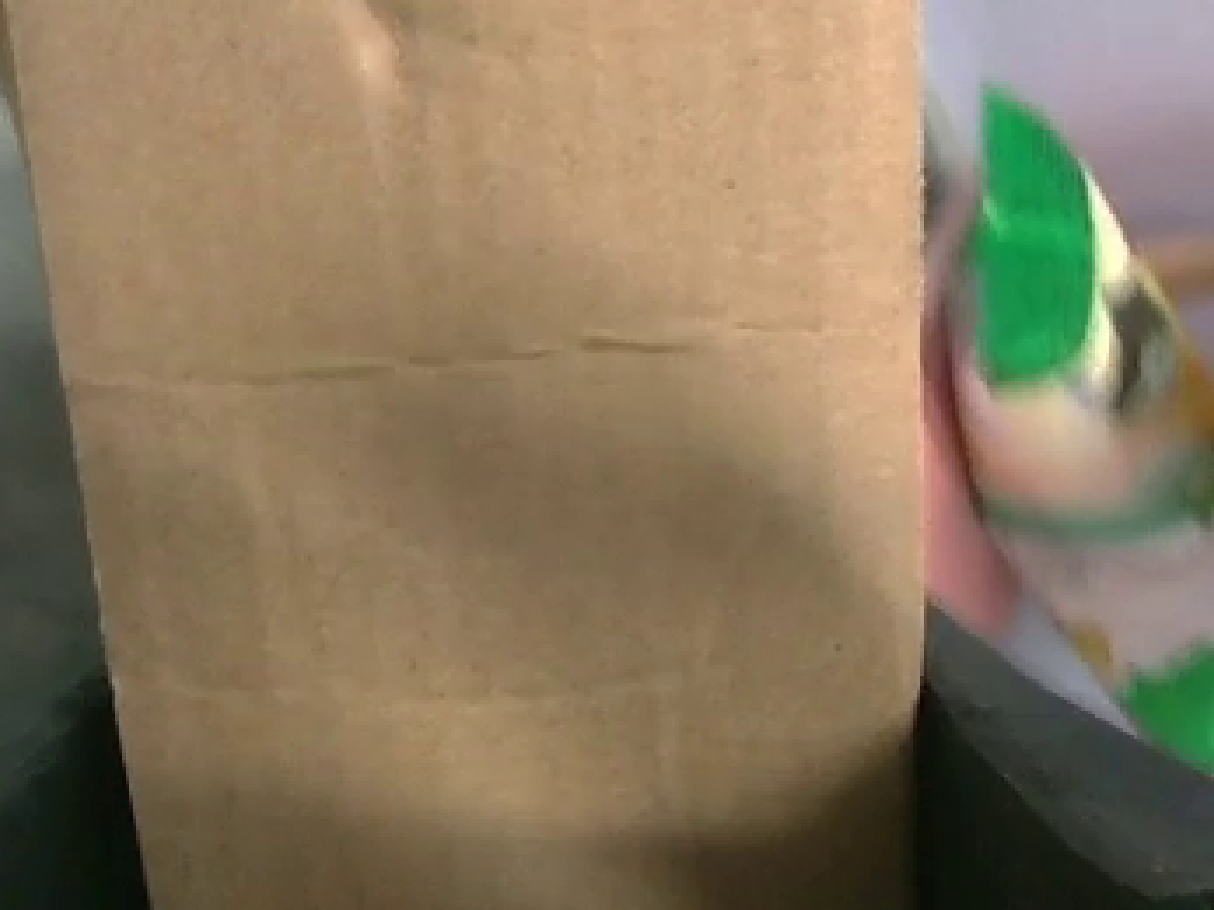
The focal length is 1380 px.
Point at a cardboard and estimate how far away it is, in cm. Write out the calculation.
Pixel: (481, 225)
Edge pixels: (96, 561), (921, 561)
Size in the image = 921 - 96 = 825 px
True size ≈ 5.6 cm
Depth = focal length × true size / size in the image = 1380 × 5.6 / 825 = 9.4 cm
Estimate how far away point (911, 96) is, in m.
0.090
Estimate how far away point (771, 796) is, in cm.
9.8
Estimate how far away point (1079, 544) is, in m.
0.551
